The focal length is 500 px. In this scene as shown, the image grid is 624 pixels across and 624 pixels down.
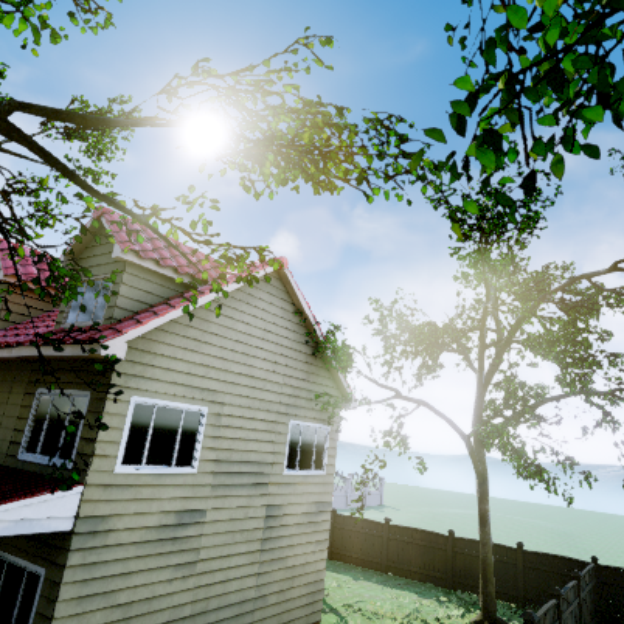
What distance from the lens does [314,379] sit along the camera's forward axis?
14.9 m

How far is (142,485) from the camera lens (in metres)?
10.2

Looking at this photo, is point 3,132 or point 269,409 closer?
point 3,132

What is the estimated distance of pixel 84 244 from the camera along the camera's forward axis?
459 inches

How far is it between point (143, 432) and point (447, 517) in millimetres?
39338

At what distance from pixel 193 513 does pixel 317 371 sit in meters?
5.34

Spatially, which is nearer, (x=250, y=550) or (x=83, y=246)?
(x=83, y=246)

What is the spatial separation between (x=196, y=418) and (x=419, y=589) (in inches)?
536

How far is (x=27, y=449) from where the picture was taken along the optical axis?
10.8 metres

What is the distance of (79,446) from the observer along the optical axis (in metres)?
9.69

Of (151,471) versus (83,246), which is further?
(83,246)

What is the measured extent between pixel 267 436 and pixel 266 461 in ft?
1.96

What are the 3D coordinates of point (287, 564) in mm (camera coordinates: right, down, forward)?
(-570, 6459, 13585)

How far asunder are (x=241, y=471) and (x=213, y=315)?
378 cm

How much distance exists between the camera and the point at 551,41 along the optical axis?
2.29 metres

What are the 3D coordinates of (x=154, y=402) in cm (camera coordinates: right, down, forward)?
(-316, 178, 1049)

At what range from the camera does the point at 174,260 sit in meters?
11.8

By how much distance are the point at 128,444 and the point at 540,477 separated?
36.4 feet

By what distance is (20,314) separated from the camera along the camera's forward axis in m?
13.7

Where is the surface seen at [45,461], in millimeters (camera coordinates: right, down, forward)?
(-5082, 2817, 10178)

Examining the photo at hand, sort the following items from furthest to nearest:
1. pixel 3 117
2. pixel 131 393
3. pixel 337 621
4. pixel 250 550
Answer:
pixel 337 621
pixel 250 550
pixel 131 393
pixel 3 117

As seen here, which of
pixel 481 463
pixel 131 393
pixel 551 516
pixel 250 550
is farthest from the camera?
pixel 551 516

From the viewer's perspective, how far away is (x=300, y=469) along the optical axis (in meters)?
14.3
